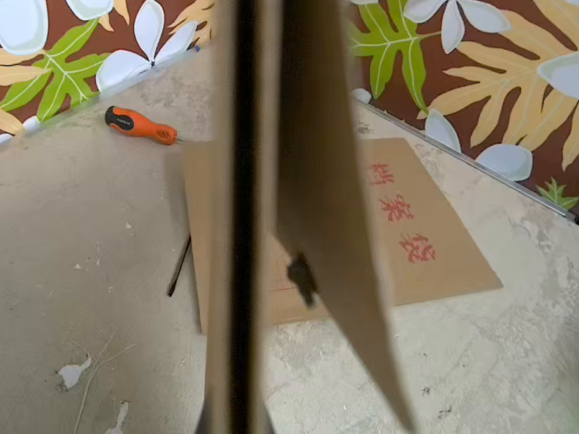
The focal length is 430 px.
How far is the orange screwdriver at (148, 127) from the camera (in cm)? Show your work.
Actual size ≈ 11.0 cm
Endpoints: (104, 115), (177, 136)
Size in pixels = √((177 - 104)² + (136 - 115)²) = 76 px
Distance from the camera = focal length × actual size / size in pixels = 430 × 11.0 / 76 = 62.2 cm
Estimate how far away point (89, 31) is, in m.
0.663
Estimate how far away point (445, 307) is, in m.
0.459
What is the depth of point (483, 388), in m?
0.403
